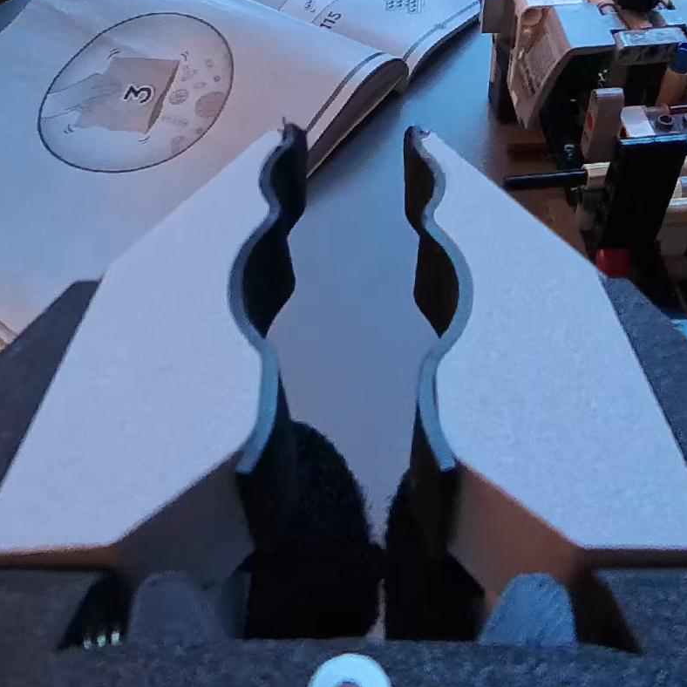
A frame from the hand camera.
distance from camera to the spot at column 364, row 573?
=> 18.7 cm
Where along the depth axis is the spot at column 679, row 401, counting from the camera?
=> 8.0 cm
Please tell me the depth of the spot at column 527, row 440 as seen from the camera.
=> 7.6 cm
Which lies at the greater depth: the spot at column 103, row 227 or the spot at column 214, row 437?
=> The spot at column 103, row 227
